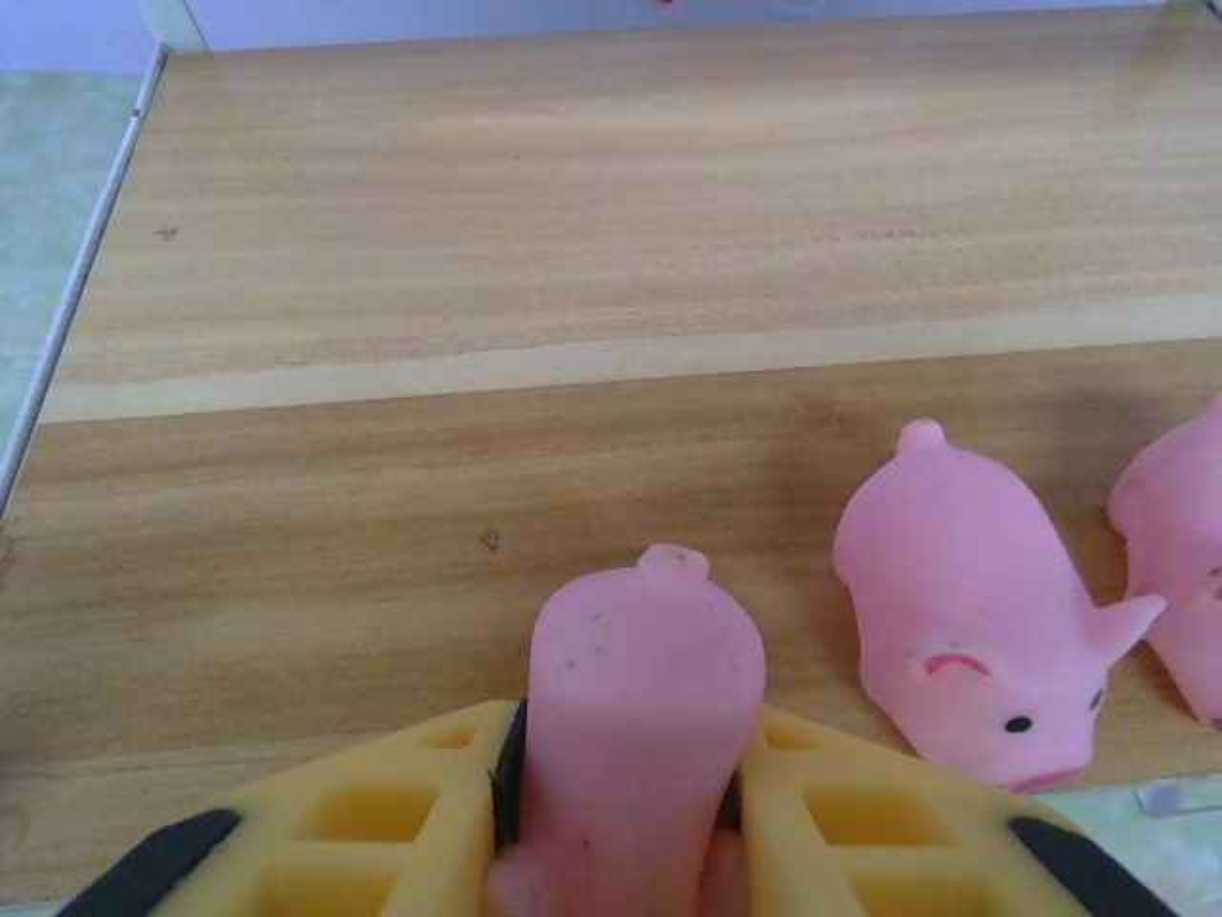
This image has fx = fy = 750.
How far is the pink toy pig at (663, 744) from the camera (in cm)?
7.6
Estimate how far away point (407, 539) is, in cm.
12.6
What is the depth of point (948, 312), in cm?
15.2
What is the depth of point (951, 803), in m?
0.065
